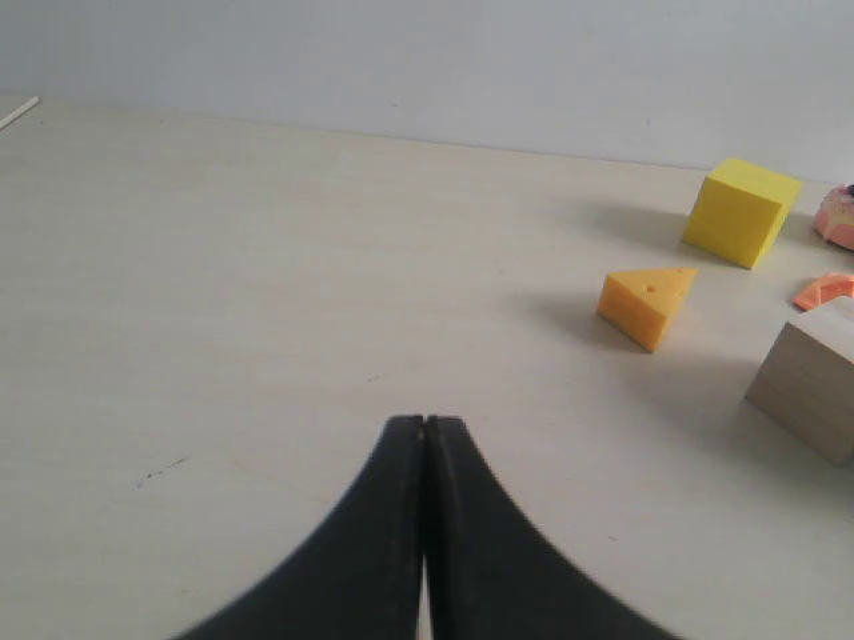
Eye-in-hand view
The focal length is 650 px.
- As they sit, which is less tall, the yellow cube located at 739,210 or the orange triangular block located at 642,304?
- It's the orange triangular block.
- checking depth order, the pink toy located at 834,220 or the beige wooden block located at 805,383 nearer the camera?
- The beige wooden block is nearer.
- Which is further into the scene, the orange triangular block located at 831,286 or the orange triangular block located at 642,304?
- That's the orange triangular block located at 831,286.
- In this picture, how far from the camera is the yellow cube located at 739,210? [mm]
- Roughly 517 mm.
